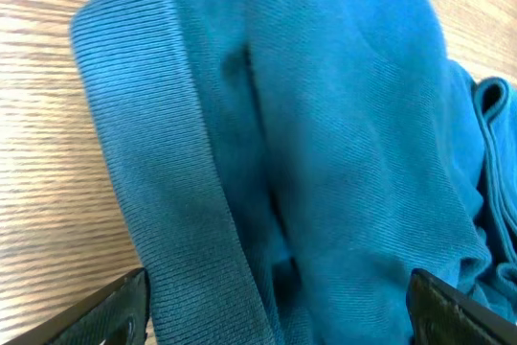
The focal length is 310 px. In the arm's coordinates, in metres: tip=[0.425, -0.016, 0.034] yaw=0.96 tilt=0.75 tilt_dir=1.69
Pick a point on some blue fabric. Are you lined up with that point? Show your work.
Blue fabric: pixel (325, 168)
Spot straight below the gripper: (214, 250)
Gap right in the picture ≈ 0.022 m
Gap up in the picture ≈ 0.036 m
Picture right, in the arm's axes = (cos(yaw), sin(yaw)) = (cos(0.96), sin(0.96)) = (0.574, 0.819)
Picture up, in the arm's axes = (-sin(yaw), cos(yaw)) = (-0.819, 0.574)
Move = gap right × picture right + gap up × picture up = 0.022 × (0.574, 0.819) + 0.036 × (-0.819, 0.574) = (-0.017, 0.039) m
Goal = tip + move = (0.425, -0.016) + (-0.017, 0.039) = (0.408, 0.023) m
Length of the move = √((-0.017)² + 0.039²) = 0.043 m
Lined up (within 0.02 m)? 0.043 ≥ 0.02, so no
